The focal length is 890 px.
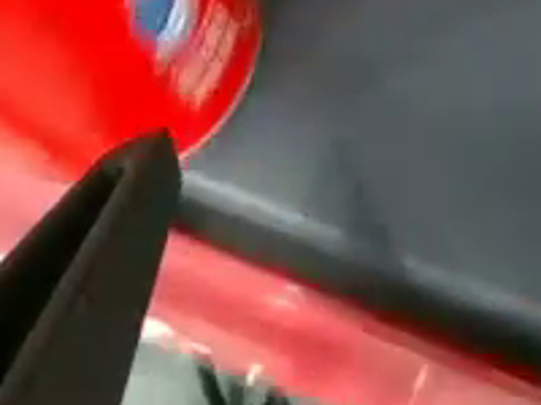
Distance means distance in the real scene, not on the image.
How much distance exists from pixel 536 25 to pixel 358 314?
0.069 m

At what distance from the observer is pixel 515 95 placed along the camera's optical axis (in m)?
0.174

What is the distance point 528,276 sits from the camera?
0.536ft

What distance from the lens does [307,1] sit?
0.191m

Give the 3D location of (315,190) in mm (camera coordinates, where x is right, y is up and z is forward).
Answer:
(10, 2, 179)

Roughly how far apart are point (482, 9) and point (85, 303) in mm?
115

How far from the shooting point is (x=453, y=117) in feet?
0.578

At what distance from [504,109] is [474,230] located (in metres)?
0.026

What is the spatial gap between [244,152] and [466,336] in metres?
0.058

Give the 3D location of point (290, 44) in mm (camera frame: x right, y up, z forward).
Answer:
(5, 33, 190)

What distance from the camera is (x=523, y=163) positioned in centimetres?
17.0

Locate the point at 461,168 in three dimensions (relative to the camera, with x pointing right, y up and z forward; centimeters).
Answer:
(3.8, 0.7, 17.3)

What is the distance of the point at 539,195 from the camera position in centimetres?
16.7

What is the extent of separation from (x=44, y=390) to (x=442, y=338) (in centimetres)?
9.3

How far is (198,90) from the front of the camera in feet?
0.572

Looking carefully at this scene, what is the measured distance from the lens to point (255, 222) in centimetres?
18.0

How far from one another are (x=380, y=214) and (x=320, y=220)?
0.46 inches

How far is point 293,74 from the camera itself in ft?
0.614
